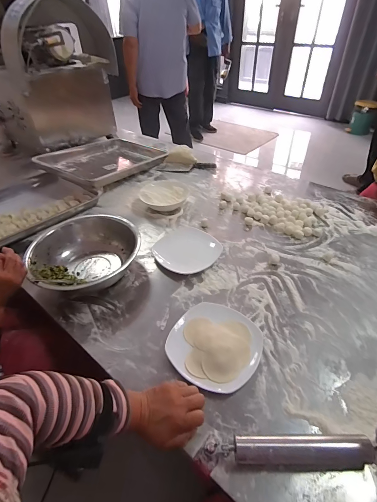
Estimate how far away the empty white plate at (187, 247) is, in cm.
79.8
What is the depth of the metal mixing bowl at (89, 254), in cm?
74.3
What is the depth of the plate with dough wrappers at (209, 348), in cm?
56.6
